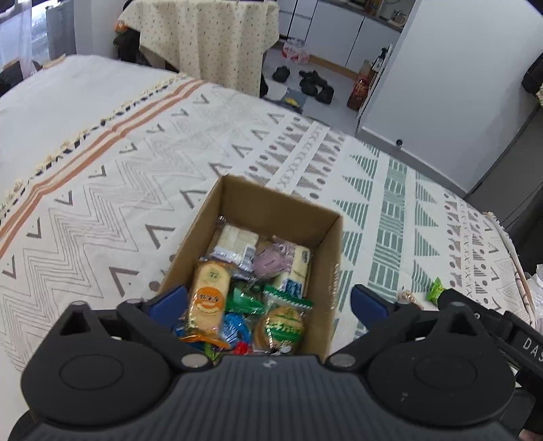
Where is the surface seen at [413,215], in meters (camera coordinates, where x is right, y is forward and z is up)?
(0.306, 0.472, 0.021)

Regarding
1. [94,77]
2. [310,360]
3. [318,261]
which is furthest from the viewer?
[94,77]

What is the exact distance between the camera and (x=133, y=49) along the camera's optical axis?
933 millimetres

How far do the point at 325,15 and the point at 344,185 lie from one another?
2.416 meters

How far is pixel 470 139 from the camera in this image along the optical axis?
44.03 inches

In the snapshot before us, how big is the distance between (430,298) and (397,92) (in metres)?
1.311

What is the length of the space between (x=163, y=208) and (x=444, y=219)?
58.4cm

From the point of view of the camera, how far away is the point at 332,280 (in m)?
0.242

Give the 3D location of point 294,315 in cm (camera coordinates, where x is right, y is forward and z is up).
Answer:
(2.6, 24.9, -9.3)

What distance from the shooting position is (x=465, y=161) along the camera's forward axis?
1.232m

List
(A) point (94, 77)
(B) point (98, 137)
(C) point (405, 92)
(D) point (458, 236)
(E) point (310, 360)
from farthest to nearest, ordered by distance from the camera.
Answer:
1. (C) point (405, 92)
2. (A) point (94, 77)
3. (D) point (458, 236)
4. (B) point (98, 137)
5. (E) point (310, 360)

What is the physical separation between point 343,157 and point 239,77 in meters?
0.530

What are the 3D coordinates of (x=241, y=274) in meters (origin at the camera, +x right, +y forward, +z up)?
(-0.031, 0.284, -0.055)

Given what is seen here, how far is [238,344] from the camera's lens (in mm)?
246

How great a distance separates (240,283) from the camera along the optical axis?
0.279 meters

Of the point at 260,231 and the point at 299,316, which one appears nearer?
the point at 299,316

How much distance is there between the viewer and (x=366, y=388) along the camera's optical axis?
0.048 m

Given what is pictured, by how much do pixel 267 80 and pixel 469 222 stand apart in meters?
1.688

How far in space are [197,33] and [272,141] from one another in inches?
19.01

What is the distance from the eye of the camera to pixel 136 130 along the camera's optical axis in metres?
0.463

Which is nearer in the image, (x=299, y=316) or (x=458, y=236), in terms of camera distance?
(x=299, y=316)

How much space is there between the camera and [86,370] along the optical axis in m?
0.044

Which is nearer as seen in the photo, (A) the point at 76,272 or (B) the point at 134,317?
(B) the point at 134,317
